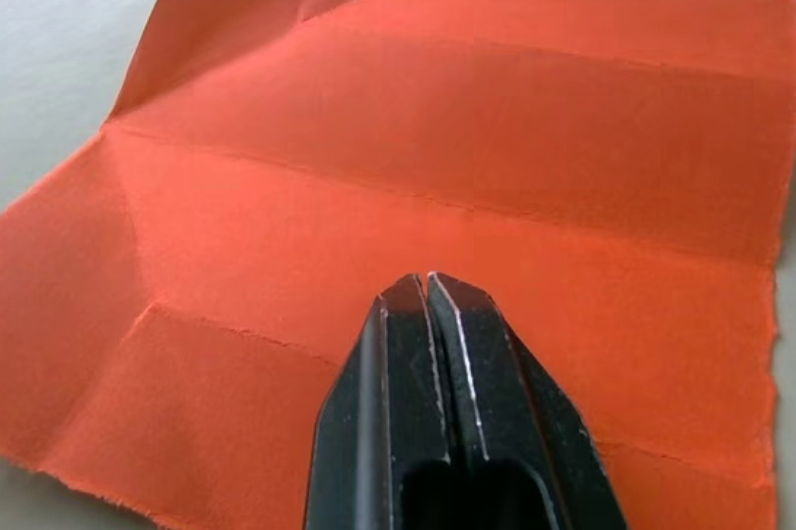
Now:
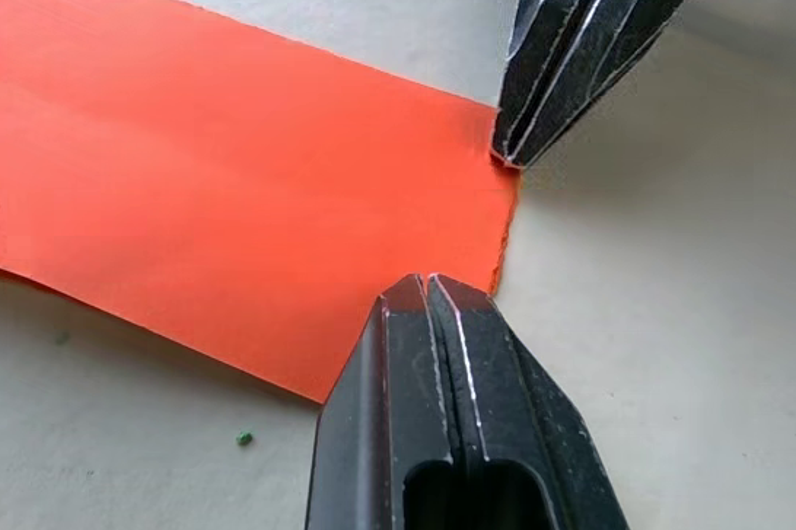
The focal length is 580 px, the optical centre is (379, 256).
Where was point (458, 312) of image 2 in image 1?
on the gripper
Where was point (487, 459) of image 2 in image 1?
on the gripper
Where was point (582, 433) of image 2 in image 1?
on the gripper
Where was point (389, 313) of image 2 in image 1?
on the gripper
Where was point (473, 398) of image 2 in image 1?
on the gripper
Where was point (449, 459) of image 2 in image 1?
on the gripper
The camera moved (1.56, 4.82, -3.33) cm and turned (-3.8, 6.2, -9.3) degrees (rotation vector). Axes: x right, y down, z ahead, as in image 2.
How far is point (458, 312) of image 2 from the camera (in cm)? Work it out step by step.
In image 1: it moves with the camera, so can't triangulate
Estimated depth ≈ 7.4 cm
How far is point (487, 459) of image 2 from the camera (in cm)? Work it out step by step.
In image 1: it moves with the camera, so can't triangulate
Estimated depth ≈ 5.8 cm
